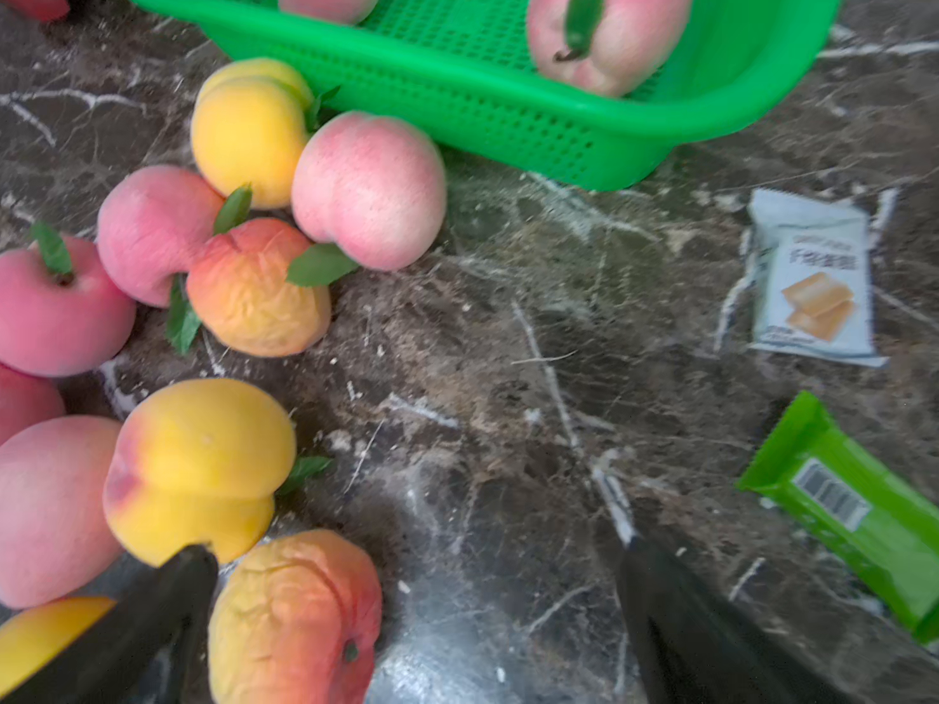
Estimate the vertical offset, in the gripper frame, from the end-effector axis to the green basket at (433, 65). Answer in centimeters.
9.7 cm up.
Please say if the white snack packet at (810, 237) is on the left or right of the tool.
Right.
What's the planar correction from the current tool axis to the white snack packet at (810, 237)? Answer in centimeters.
19.5 cm right; 2.6 cm up.
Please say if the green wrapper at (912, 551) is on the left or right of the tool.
Right.
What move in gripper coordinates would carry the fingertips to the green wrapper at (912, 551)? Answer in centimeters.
19.8 cm right; 6.8 cm down; 5.5 cm forward.
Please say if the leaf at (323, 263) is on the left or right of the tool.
Left.
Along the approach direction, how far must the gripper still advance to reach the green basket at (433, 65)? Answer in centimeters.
14.6 cm.
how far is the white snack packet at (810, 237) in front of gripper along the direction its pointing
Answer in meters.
0.149 m.
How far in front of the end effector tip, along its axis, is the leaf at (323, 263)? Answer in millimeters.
146 mm.
